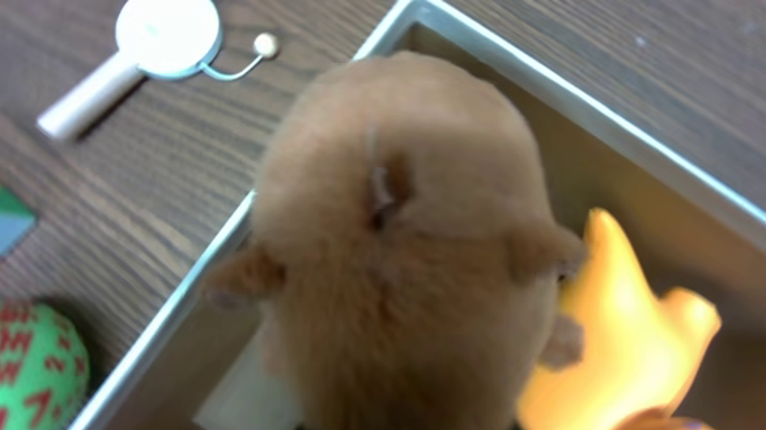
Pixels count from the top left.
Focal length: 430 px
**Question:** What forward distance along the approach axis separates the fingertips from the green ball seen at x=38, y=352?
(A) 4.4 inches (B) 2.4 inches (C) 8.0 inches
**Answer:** (B) 2.4 inches

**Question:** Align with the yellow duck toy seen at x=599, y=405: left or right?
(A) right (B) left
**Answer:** (A) right

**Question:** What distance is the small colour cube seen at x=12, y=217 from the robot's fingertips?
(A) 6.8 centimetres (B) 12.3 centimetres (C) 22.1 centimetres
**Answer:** (C) 22.1 centimetres

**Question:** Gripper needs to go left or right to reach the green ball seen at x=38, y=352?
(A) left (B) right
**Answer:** (A) left

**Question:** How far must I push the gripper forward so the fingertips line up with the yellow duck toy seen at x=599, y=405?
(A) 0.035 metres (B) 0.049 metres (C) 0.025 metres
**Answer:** (A) 0.035 metres

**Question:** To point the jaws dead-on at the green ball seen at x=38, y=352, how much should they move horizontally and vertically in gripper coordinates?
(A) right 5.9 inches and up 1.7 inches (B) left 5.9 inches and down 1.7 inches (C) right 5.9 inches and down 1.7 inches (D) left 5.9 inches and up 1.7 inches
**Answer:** (B) left 5.9 inches and down 1.7 inches

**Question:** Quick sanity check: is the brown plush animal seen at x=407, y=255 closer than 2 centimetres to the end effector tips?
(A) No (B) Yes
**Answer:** (A) No

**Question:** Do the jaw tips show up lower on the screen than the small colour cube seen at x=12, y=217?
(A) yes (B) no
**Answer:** (A) yes

